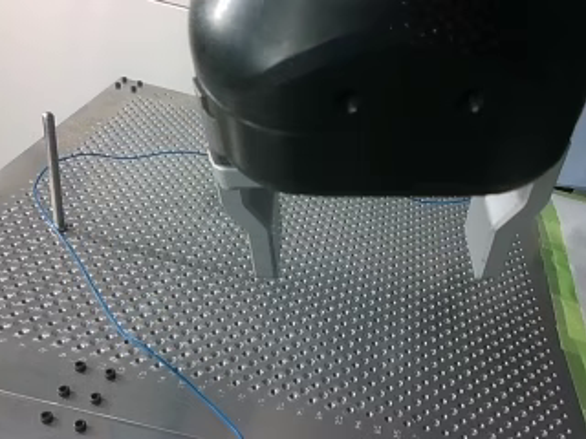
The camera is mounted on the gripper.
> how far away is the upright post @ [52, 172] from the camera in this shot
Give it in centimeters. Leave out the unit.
67.2
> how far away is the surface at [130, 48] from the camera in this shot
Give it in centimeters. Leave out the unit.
153.2
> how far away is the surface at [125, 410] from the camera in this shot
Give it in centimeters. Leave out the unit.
52.3
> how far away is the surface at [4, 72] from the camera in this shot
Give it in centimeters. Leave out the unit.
167.3
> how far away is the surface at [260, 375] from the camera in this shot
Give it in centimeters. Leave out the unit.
57.9
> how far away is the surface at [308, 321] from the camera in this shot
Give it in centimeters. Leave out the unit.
65.5
